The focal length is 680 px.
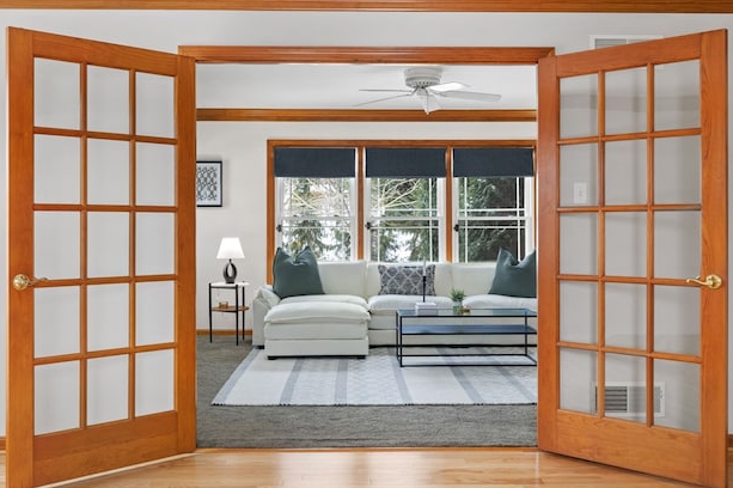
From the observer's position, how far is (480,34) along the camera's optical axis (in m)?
3.66

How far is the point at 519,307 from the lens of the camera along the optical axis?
6731mm

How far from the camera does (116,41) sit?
3607 millimetres

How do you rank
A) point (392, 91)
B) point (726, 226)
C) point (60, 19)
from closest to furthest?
point (726, 226), point (60, 19), point (392, 91)

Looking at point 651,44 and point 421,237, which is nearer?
point 651,44

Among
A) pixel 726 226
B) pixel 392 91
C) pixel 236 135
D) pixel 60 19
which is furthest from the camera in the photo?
pixel 236 135

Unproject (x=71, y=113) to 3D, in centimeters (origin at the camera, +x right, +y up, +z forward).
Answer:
(-139, 62, 319)

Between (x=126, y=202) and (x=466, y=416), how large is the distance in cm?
239

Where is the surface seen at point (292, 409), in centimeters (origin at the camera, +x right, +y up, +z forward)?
(-49, -109, 444)

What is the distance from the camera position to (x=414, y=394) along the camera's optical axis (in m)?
4.84

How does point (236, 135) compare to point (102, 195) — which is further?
point (236, 135)

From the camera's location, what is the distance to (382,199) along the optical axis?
798 cm

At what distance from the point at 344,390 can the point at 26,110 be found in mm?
2916

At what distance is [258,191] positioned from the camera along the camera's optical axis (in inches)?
305

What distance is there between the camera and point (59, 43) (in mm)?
3082

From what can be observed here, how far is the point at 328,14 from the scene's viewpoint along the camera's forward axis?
3.64m

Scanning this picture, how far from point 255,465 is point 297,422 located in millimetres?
758

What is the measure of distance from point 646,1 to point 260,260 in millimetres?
5192

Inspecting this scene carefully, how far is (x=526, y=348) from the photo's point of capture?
617 centimetres

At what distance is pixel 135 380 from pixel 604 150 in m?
2.60

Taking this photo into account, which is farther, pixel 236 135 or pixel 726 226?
pixel 236 135

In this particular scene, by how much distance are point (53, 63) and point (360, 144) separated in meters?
4.89

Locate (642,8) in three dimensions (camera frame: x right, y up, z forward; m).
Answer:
(1.47, 1.25, 3.59)
